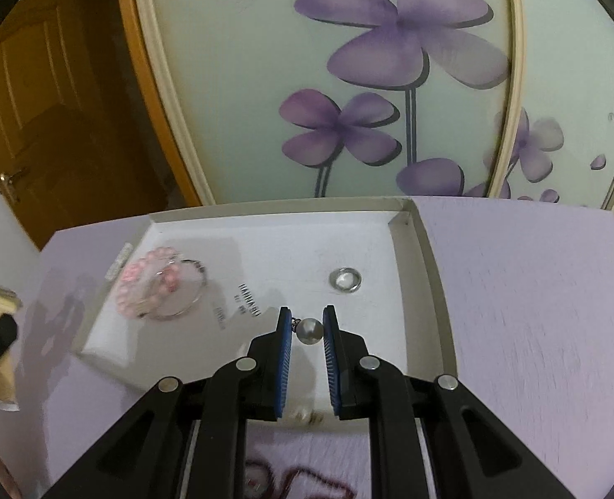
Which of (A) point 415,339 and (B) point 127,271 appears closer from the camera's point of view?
(A) point 415,339

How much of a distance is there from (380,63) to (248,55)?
273 mm

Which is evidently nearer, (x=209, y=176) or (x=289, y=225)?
(x=289, y=225)

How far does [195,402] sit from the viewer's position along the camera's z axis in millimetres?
62

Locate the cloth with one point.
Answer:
(536,312)

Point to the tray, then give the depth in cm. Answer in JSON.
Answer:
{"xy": [424, 282], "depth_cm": 17.7}

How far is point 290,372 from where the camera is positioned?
154 mm

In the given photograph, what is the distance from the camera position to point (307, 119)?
1.709 ft

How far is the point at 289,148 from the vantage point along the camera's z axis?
1.900 ft

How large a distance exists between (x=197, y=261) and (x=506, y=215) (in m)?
0.337

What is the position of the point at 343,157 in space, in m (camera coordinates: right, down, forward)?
(0.088, -0.222, 0.583)

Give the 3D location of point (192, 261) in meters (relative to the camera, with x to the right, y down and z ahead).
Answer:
(-0.113, 0.011, 0.235)

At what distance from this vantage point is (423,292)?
0.570 feet

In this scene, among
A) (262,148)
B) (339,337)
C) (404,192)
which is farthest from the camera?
(404,192)

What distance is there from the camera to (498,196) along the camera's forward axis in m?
0.570

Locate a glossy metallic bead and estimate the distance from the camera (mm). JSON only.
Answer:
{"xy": [310, 331], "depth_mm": 114}

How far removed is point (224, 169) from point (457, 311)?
632mm

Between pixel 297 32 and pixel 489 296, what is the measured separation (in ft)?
1.767

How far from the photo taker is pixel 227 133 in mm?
556

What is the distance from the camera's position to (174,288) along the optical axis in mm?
213
